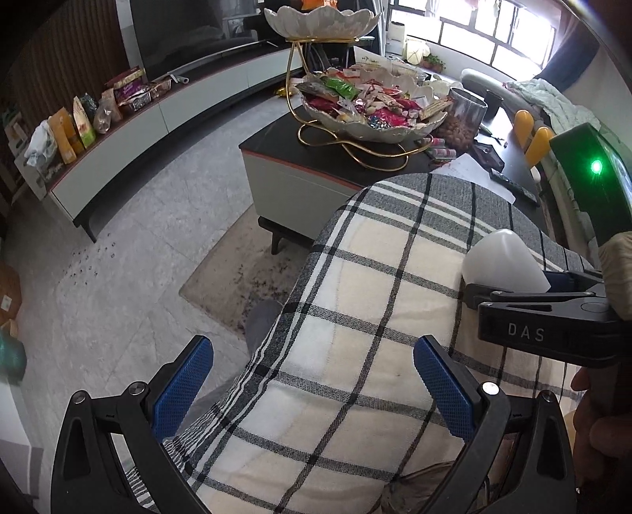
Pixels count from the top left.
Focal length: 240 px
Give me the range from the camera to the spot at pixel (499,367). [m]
0.151m.
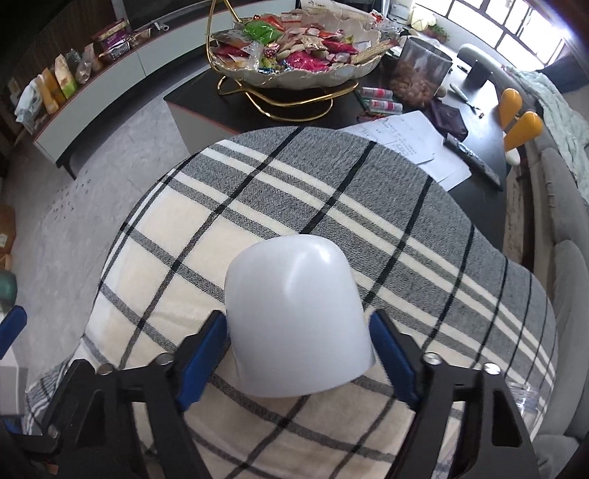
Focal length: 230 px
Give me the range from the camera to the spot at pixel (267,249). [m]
0.092m.
